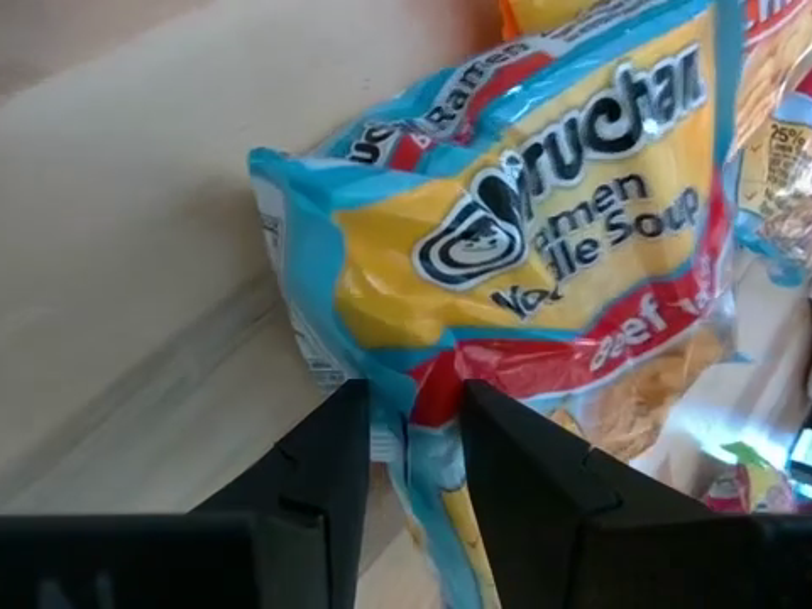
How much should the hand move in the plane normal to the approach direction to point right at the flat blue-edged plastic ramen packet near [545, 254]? 2.5 cm to the right; 2.9 cm up.
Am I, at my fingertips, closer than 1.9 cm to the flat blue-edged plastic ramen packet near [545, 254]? Nope.
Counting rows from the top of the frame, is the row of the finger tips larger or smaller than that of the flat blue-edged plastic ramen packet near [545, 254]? Larger.
